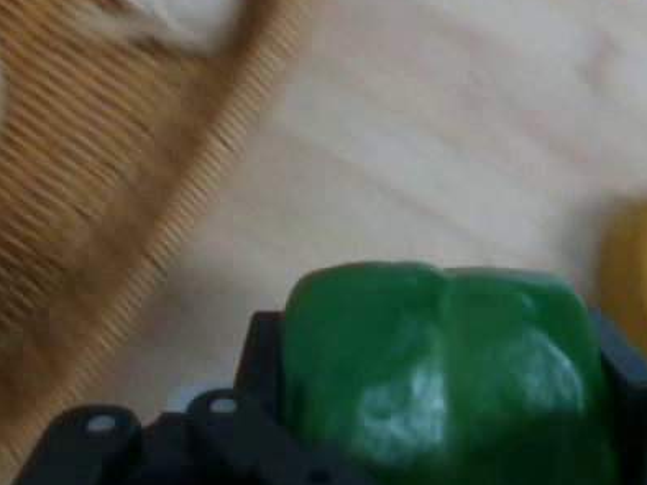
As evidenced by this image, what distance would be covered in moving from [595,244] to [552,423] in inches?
9.76

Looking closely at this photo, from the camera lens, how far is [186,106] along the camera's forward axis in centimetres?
39.4

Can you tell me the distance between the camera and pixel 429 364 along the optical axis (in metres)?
0.157

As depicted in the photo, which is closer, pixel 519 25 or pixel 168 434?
pixel 168 434

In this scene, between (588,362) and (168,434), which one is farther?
(588,362)

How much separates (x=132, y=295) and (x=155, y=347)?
0.241 feet

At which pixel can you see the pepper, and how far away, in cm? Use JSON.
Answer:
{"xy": [442, 380], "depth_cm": 15.6}

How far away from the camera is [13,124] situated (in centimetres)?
39.3

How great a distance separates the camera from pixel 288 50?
0.330 metres

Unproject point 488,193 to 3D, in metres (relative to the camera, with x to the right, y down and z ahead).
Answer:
(0.065, -0.019, 0.396)

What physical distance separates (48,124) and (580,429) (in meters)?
0.290

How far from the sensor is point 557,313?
0.551 ft

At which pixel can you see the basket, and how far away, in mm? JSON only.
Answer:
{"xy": [61, 258], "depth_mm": 385}

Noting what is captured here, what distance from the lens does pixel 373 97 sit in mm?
404

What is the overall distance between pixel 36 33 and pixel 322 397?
0.290 m

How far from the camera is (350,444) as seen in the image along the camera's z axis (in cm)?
15.2

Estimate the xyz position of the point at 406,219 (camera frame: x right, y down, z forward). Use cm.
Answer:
(3.3, -0.9, 39.3)

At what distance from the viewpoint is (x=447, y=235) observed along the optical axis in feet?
1.287
